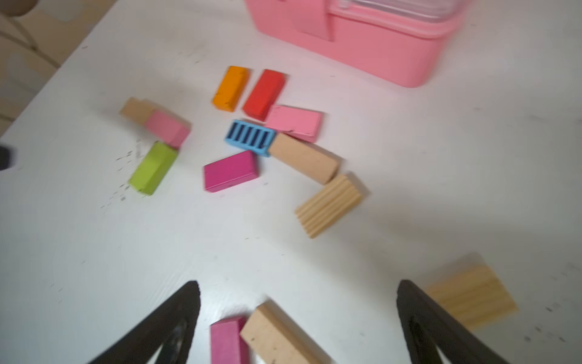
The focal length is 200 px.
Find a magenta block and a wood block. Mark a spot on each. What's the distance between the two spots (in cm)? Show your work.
Magenta block: pixel (227, 342), depth ≈ 17.9 cm
Wood block: pixel (277, 337), depth ≈ 17.2 cm
Difference in the image plane ≈ 4.6 cm
Depth difference = 17.9 - 17.2 = 0.7 cm
Distance = √(difference in the image plane² + depth difference²) = √(4.6² + 0.7²) = 4.7 cm
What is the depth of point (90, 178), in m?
0.29
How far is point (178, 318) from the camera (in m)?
0.08
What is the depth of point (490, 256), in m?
0.17
